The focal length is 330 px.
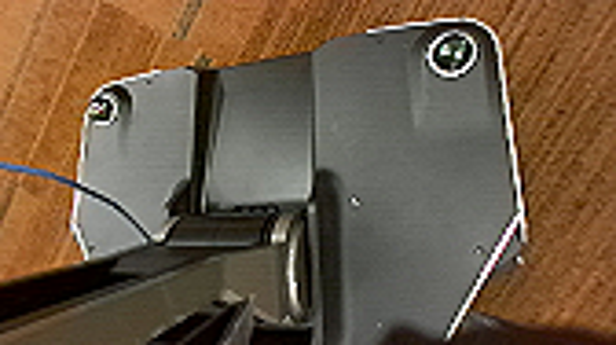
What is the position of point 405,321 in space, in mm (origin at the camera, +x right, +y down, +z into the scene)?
(109, 166, 369)

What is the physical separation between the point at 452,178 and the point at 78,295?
35.9 centimetres

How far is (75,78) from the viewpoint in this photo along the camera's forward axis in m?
0.901

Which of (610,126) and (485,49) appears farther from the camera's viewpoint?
(610,126)

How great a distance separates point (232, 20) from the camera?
758 mm

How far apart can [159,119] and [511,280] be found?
65.7cm

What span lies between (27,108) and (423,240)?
1.127 metres

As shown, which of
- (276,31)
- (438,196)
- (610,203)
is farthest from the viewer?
(276,31)

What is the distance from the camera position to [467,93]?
0.385 meters

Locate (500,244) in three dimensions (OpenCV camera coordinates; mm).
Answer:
(207, 77, 355)

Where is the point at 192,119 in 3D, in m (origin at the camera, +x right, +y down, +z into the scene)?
(-0.174, -0.081, 0.503)

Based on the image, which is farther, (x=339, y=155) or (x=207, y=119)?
(x=207, y=119)

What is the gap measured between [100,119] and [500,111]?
1.931 feet

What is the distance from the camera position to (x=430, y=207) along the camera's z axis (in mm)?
380

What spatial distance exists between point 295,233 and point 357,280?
110mm

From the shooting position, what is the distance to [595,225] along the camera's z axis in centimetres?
55.3

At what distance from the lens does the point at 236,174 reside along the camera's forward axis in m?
0.507

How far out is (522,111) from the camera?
58.8cm

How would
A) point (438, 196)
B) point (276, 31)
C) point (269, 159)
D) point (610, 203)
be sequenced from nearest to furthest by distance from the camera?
1. point (438, 196)
2. point (269, 159)
3. point (610, 203)
4. point (276, 31)

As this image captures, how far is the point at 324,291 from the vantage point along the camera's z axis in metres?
0.393

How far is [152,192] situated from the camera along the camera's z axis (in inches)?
20.27

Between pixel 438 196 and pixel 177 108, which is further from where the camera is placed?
pixel 177 108

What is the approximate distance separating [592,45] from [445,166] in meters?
0.424
